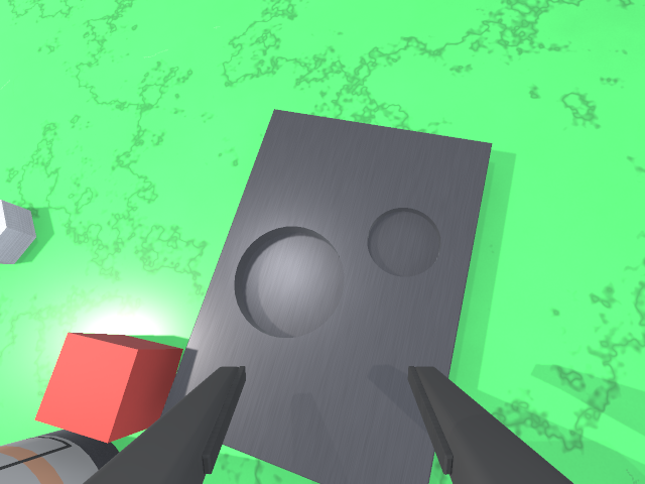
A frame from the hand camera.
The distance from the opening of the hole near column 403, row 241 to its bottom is 0.005 m.
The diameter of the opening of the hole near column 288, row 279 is 0.050 m.
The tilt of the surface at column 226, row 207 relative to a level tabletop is 0°.
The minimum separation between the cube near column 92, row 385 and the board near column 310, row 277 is 0.007 m.
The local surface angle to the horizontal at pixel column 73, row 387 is 0°.
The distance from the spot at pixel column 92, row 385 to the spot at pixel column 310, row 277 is 0.096 m.
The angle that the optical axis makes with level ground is 71°.
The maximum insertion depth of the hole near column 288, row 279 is 0.009 m.
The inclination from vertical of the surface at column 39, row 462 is 0°.
